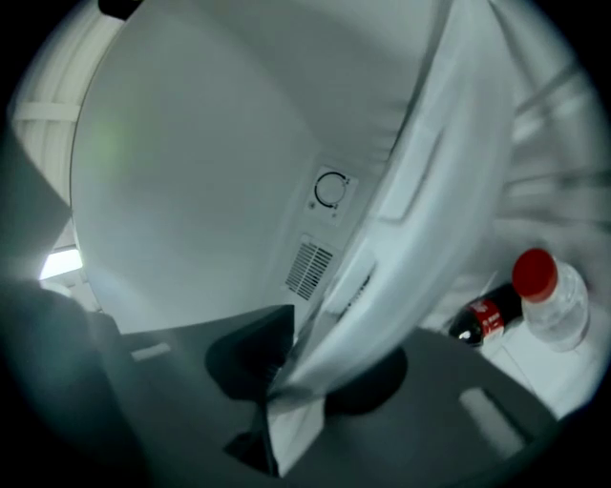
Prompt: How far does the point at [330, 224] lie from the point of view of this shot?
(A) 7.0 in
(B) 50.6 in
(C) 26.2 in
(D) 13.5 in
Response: (A) 7.0 in

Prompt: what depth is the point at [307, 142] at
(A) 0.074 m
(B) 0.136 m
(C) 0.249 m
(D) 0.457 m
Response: (B) 0.136 m

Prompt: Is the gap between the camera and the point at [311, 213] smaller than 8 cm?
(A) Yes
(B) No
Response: (B) No

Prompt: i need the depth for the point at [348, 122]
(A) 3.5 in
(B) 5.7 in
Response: (A) 3.5 in

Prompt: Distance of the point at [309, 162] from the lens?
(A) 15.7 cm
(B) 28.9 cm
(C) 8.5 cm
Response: (A) 15.7 cm

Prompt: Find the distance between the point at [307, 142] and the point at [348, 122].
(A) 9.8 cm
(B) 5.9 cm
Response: (B) 5.9 cm

